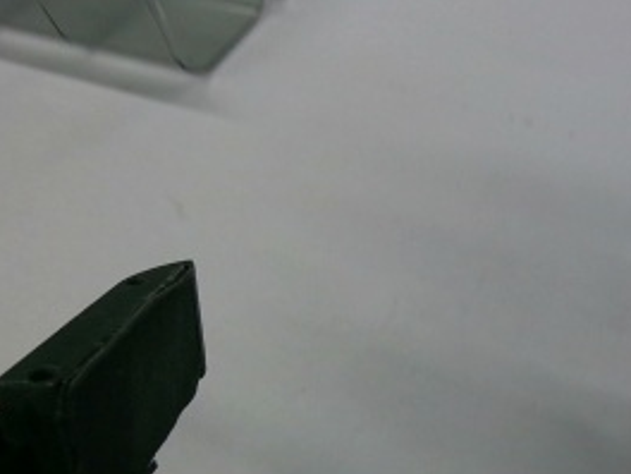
Input: Estimate the real-world distance between point (235, 29) and point (617, 365).
Output: Roughly 18.8 cm
Input: Estimate the real-world distance between point (278, 137) and point (498, 39).
Output: Roughly 9.2 cm
Input: Estimate the real-world distance between point (488, 465) and point (620, 82).
Output: Roughly 13.6 cm
Input: Check if point (617, 365) is closer to camera than point (278, 137).
Output: Yep
